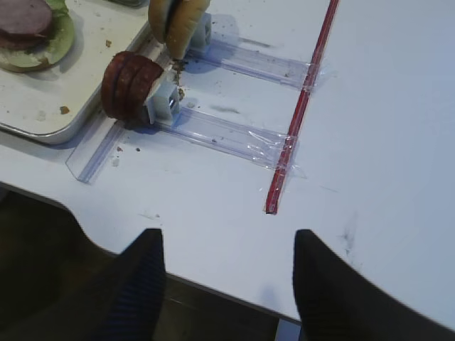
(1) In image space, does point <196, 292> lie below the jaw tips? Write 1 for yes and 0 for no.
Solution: 1
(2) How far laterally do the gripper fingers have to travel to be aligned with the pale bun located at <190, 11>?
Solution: left: 1.4in
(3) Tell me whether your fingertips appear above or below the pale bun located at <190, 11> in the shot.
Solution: below
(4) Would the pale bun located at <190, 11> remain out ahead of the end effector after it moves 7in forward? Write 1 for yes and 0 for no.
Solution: 1
